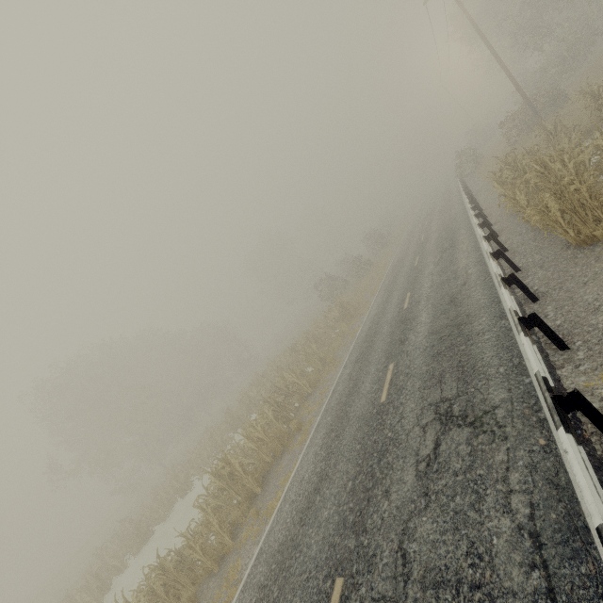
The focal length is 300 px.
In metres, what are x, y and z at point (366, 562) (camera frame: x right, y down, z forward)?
(1.00, 4.04, 4.67)

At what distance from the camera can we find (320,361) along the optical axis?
18.5 m

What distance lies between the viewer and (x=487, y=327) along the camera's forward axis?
723 cm

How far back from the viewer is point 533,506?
3.59 meters

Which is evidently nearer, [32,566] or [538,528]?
[538,528]

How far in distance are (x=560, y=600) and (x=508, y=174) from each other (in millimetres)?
12403

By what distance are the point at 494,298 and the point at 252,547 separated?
9347 mm

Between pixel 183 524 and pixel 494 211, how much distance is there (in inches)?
960

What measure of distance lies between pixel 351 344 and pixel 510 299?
414 inches

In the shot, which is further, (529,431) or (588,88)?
(588,88)

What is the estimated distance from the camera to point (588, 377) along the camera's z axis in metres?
4.49

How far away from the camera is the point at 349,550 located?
201 inches

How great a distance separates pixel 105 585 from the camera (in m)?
16.7

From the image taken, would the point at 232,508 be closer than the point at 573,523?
No

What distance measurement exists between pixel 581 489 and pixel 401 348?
24.1ft

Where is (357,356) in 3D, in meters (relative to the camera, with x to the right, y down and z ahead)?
(2.45, 2.41, 13.17)

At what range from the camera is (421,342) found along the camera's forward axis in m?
9.18

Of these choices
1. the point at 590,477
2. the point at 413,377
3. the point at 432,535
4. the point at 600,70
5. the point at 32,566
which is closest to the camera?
the point at 590,477

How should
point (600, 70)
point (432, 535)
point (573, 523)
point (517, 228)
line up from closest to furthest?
1. point (573, 523)
2. point (432, 535)
3. point (517, 228)
4. point (600, 70)
